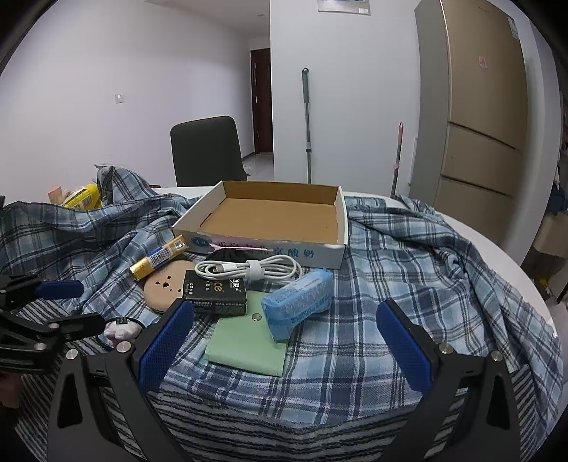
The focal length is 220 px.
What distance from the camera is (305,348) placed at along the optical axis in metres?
0.182

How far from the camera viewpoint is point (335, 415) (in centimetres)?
12.3

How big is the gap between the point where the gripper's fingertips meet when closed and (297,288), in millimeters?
56

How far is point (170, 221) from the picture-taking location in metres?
0.356

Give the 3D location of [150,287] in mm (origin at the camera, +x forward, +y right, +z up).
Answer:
(221, -157, -60)

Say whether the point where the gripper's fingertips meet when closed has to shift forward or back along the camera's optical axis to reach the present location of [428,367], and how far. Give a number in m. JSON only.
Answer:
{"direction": "back", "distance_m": 0.074}

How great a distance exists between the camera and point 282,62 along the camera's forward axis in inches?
41.77

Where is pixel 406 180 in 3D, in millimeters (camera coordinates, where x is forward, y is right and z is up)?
(1262, 832, 386)

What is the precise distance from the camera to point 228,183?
431mm

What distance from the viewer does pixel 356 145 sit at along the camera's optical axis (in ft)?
4.091

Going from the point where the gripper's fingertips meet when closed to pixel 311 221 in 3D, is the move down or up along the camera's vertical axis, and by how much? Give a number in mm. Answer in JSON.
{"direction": "up", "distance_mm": 64}

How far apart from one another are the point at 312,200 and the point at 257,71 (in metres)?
4.136

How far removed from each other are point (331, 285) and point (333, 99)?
131.6 centimetres

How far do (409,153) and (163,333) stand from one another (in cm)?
150.9

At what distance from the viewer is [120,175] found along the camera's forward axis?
1.061 feet

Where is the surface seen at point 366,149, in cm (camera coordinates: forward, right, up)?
(124.1, 53.4, 56.1)

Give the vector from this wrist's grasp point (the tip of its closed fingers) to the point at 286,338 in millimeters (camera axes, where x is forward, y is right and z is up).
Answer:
(45, 2, -50)

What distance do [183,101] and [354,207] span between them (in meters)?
2.515

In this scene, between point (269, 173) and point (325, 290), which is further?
point (269, 173)

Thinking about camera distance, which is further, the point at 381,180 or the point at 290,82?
the point at 381,180

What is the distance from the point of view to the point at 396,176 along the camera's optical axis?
3.213 feet

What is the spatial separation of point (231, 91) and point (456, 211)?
347.6 centimetres

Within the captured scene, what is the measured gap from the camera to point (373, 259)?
0.289 metres

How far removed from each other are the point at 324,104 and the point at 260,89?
119.13 inches

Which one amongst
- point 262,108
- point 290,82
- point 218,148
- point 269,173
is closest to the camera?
point 218,148

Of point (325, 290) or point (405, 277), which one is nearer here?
point (325, 290)

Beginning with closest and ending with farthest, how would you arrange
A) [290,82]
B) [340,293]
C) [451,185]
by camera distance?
[340,293]
[451,185]
[290,82]
